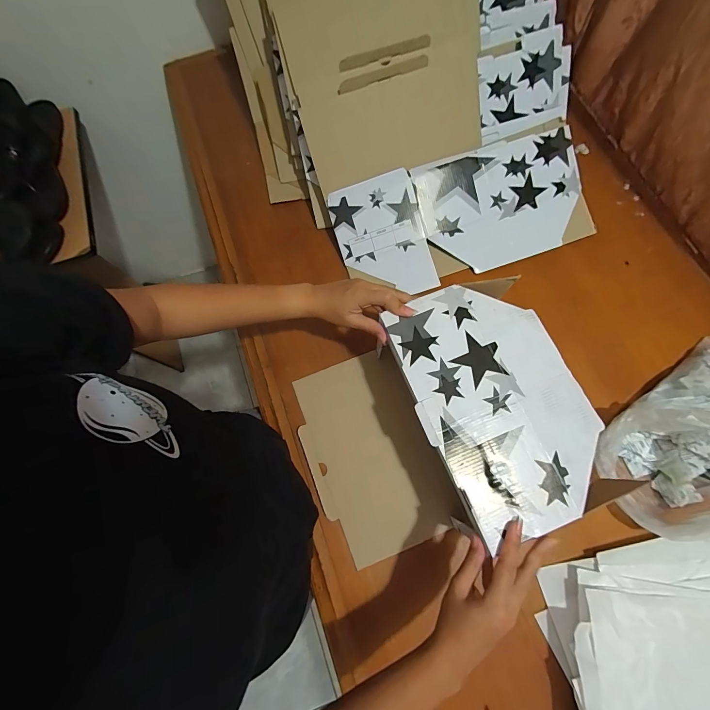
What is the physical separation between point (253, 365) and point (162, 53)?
756 mm

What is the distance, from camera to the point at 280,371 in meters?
0.527

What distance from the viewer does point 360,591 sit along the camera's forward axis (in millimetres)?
438

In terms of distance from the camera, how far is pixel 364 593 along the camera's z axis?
43.7 centimetres

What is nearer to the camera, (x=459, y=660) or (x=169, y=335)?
(x=459, y=660)

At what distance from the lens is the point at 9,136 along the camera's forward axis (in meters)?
0.605

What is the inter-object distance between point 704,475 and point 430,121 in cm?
65.6

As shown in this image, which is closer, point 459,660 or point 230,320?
point 459,660

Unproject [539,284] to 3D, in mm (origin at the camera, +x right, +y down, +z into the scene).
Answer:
(307, -116, 554)

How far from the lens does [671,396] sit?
18.37 inches

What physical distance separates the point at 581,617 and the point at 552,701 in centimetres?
11.0

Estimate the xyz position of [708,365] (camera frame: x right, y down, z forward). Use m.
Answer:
(0.496, 0.015, 0.467)

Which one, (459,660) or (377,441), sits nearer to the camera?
(459,660)

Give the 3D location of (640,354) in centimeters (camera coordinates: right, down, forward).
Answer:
(44.5, -0.1, 51.9)

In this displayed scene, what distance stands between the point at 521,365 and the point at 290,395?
32.5cm

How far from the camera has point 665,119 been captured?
524mm

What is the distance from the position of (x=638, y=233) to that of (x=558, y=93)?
10.49 inches

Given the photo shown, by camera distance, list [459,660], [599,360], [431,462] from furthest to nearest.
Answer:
[599,360]
[431,462]
[459,660]

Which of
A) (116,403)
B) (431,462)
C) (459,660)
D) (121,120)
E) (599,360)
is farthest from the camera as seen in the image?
(121,120)

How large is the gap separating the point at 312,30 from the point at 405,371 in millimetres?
550

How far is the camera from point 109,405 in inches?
7.34

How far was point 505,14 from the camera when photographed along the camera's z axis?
522mm

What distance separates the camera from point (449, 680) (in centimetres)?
29.8
